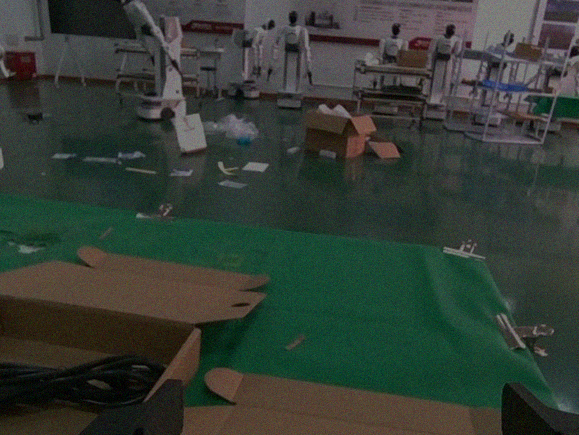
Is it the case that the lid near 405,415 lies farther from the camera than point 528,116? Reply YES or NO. NO.
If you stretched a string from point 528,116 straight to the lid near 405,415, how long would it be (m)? Somewhere around 6.20 meters.
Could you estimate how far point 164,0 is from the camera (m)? Around 6.77 meters.
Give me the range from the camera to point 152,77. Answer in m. Roughly 6.63 meters.
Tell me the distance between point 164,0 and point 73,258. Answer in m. Roughly 7.09 meters.
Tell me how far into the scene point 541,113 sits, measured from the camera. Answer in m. About 5.68 meters from the camera.
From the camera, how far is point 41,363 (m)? I'd estimate 0.50 meters.
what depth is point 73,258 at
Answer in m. Somewhere near 0.73 meters.
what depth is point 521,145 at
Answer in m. Looks like 5.52 meters.
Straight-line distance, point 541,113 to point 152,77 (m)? 5.49 meters
